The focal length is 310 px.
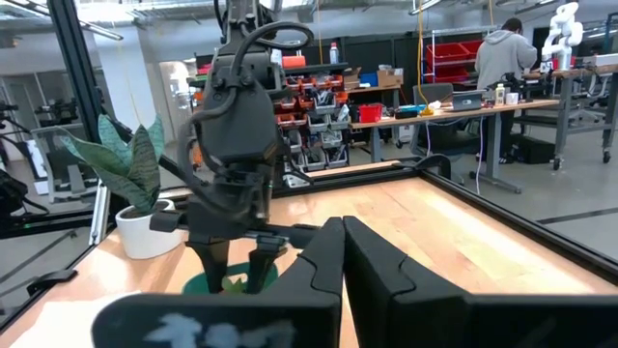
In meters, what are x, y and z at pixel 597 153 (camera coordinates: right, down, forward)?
(3.505, -0.276, 3.791)

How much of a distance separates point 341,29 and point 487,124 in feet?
9.08

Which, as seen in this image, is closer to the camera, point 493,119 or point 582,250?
point 582,250

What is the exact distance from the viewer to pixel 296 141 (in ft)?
8.24

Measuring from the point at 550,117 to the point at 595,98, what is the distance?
1.926 feet

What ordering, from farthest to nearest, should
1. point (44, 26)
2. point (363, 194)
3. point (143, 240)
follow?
point (44, 26), point (363, 194), point (143, 240)

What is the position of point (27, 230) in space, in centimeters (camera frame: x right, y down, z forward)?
(-64.8, 12.5, 71.0)

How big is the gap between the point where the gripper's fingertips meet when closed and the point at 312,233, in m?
0.21

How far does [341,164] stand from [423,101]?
1.16 metres

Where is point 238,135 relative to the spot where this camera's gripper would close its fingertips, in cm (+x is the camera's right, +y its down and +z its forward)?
(-7.2, -5.2, 15.6)

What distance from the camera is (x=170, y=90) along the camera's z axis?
4979 millimetres

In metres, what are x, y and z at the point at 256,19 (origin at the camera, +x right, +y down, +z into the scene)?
(-0.059, -0.171, 0.342)

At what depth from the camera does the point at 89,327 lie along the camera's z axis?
0.37m

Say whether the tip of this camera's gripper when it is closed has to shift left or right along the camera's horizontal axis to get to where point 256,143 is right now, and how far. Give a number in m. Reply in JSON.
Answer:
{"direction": "left", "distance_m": 0.056}

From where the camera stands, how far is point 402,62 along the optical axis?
471.6 centimetres

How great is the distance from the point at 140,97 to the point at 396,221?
534.1 cm

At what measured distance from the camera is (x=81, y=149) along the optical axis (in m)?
0.48

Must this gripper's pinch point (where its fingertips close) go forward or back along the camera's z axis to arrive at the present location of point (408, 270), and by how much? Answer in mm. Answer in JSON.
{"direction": "back", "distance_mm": 42}

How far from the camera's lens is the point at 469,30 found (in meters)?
4.80

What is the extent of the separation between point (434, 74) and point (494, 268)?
4864 mm

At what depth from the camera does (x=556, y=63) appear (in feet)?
11.02

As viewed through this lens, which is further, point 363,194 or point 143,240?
point 363,194

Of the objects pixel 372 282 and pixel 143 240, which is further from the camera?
pixel 143 240

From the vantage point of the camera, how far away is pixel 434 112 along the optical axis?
2691 mm

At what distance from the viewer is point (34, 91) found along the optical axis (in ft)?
13.99

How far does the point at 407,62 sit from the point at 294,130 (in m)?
3.06

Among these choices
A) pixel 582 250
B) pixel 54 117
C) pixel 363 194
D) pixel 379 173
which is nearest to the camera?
pixel 582 250
